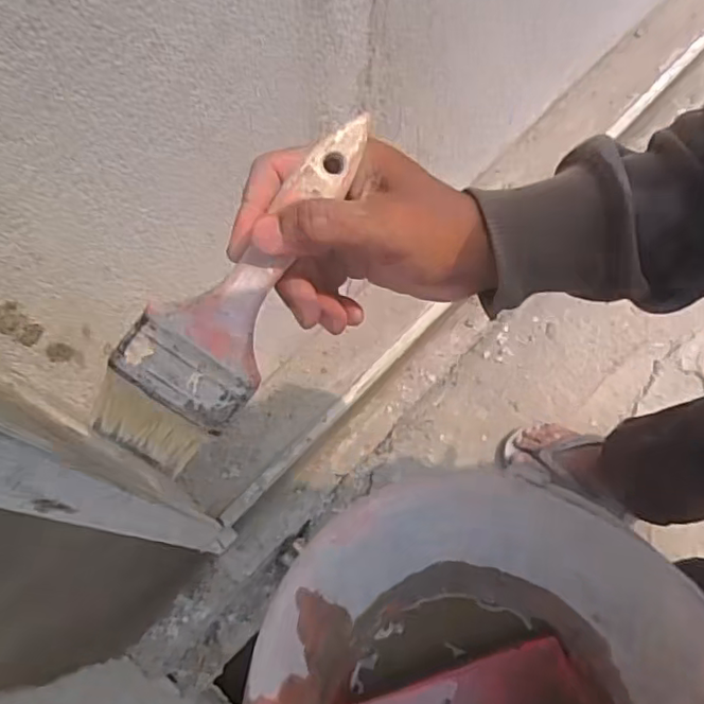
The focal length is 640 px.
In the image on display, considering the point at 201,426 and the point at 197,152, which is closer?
the point at 201,426

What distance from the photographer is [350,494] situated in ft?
3.20

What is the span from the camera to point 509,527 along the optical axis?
39.1 cm

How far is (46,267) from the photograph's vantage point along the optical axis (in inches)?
14.33

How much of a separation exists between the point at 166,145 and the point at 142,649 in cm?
76.0

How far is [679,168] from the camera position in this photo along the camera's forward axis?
30.0 cm

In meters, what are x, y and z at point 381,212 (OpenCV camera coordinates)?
(0.012, -0.058, 0.267)

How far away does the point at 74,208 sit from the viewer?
351mm

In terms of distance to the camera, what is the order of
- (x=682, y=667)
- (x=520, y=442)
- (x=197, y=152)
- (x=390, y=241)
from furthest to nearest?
(x=520, y=442) → (x=197, y=152) → (x=682, y=667) → (x=390, y=241)

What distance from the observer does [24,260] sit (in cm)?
35.0

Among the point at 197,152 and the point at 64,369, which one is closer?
the point at 197,152

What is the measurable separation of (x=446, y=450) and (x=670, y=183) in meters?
0.77

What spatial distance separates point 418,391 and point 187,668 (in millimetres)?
534

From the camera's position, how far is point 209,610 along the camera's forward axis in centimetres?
90.7

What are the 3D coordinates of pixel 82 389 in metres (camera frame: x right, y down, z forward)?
(-0.203, 0.028, 0.483)

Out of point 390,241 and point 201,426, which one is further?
point 201,426

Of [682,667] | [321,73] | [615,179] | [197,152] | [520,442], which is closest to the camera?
[615,179]

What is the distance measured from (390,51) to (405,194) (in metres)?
0.27

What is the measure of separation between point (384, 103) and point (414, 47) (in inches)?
1.96

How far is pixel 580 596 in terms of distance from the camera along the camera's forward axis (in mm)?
390

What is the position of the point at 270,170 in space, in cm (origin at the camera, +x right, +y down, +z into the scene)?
(-3.6, -8.1, 28.6)

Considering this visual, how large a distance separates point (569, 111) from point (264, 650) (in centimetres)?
88.5

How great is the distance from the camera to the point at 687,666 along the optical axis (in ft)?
1.07
